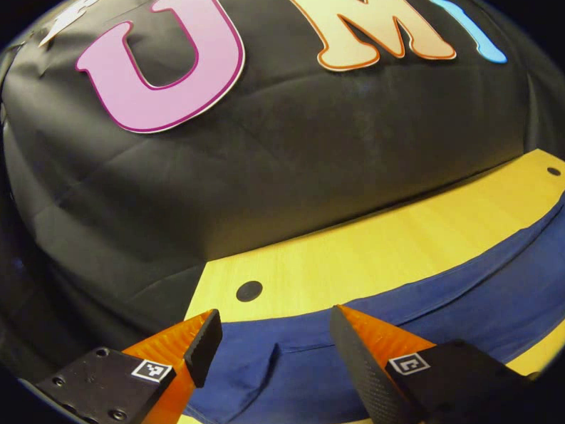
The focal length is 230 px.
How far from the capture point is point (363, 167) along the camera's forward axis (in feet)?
1.297

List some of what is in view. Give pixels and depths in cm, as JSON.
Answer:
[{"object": "light wood table", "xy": [387, 248], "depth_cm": 36.6}]

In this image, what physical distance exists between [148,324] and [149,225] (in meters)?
0.431

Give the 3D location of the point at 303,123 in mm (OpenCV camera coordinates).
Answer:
(35, -161, 339)

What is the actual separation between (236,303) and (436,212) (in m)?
0.438

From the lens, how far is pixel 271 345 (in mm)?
251

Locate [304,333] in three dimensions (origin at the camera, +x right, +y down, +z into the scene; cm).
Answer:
(3.0, 17.5, 25.1)

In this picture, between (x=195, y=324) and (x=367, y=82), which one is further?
(x=367, y=82)

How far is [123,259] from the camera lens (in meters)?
0.448

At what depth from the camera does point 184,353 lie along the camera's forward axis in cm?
7.9

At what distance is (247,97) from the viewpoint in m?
0.304

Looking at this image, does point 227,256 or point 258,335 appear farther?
point 227,256

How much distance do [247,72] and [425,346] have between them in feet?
1.278

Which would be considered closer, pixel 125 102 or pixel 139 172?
pixel 125 102

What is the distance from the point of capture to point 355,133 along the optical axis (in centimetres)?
35.5

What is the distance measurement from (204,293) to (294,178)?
0.326m

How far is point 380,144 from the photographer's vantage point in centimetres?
36.9

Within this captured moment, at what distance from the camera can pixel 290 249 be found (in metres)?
0.468
